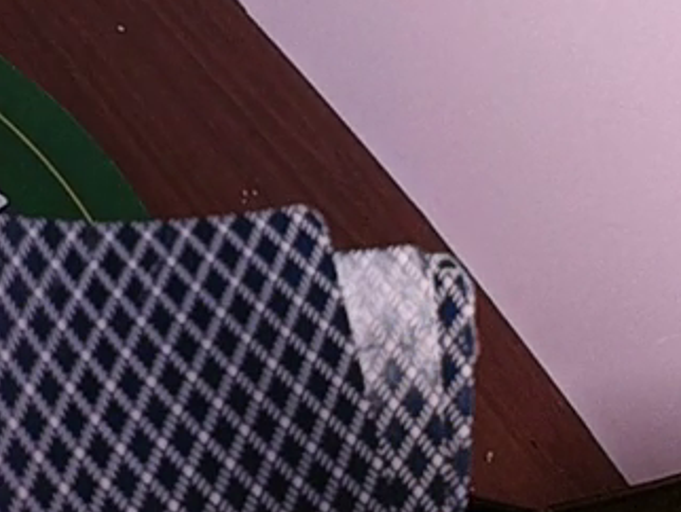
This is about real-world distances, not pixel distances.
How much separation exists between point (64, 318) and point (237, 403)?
0.72 inches

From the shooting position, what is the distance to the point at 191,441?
6.3 cm

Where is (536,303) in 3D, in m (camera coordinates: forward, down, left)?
(0.578, 0.039, -0.162)

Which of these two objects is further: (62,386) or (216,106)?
(216,106)

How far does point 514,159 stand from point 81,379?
19.93 inches

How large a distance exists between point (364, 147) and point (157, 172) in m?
0.209

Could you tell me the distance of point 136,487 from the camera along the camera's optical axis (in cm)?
5.9

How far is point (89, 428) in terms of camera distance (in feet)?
0.192

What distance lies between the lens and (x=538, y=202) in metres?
0.541

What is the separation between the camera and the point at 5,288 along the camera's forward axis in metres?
0.057

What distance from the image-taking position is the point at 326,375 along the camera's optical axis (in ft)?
0.237

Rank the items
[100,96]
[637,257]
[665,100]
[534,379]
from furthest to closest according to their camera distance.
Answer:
[534,379] > [637,257] > [665,100] > [100,96]

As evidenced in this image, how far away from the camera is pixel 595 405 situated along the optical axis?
59.6 cm

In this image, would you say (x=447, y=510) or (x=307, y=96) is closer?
(x=447, y=510)

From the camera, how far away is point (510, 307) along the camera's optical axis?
589 mm

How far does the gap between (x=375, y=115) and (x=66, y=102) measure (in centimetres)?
25.7

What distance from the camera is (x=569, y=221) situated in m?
0.537

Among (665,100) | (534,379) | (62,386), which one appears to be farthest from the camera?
(534,379)

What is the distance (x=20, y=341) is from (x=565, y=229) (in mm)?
526

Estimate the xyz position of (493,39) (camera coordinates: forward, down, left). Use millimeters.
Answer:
(499, -155, -114)

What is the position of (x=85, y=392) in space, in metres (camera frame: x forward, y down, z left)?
(0.059, 0.012, 0.022)

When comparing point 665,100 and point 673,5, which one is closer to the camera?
point 673,5

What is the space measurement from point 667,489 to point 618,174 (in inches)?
8.90
